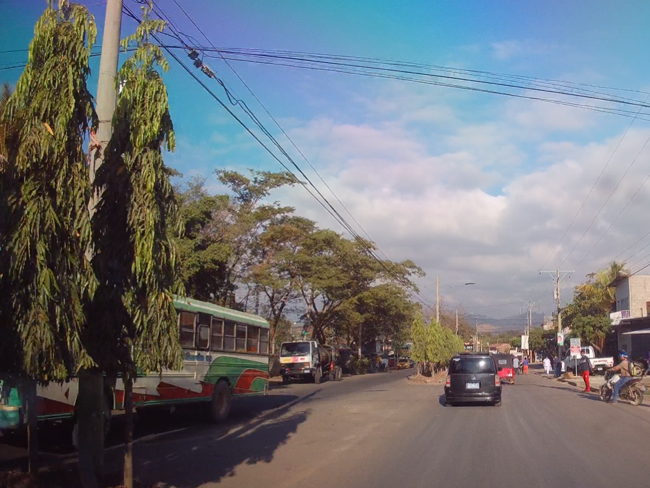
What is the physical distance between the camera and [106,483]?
7.48 meters

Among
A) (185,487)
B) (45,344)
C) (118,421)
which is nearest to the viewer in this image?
(45,344)

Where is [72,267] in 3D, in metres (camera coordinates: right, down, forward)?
(-2.35, 0.22, 5.62)

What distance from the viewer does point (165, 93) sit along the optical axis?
640 centimetres

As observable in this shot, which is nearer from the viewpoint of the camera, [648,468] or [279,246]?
[648,468]

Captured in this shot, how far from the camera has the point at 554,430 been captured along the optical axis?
13.4m

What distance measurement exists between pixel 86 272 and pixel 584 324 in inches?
1971

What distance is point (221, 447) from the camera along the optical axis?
11482mm

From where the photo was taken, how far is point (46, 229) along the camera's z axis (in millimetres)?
5253

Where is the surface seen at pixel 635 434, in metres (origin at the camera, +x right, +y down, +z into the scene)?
(6.47, 3.96, 12.59)

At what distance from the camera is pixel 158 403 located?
13.0 meters

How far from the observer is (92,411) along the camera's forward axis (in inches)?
251

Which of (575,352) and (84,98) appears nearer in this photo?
(84,98)

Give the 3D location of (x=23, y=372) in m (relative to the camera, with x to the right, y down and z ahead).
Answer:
(-2.63, 1.12, 5.28)

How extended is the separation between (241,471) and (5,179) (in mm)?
5760

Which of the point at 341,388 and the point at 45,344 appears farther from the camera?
the point at 341,388

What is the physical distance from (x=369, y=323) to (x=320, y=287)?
1231 cm

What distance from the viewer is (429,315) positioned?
259 ft

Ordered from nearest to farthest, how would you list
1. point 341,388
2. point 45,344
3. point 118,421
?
point 45,344 < point 118,421 < point 341,388

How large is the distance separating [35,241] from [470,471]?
22.6ft

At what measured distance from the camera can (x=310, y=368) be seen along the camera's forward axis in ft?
110

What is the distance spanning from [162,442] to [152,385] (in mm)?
1282

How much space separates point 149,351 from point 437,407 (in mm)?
14109
